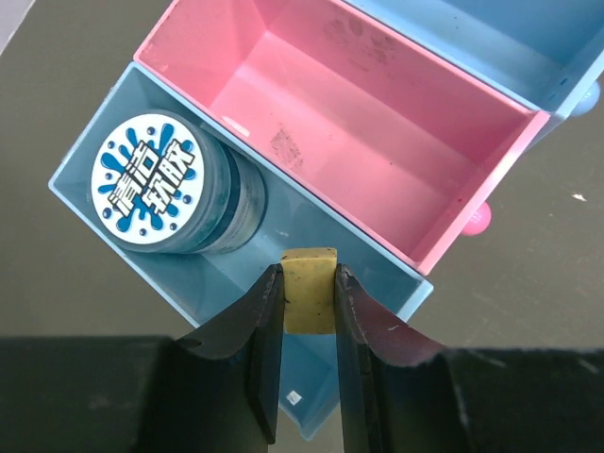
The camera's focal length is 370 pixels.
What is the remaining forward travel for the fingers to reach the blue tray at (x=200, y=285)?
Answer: about 1.6 cm
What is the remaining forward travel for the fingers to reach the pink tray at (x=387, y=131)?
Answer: about 10.1 cm
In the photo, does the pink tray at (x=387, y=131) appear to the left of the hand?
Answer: no
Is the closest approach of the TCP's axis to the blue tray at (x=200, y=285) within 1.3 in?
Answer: no
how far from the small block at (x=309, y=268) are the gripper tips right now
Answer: about 1.4 cm
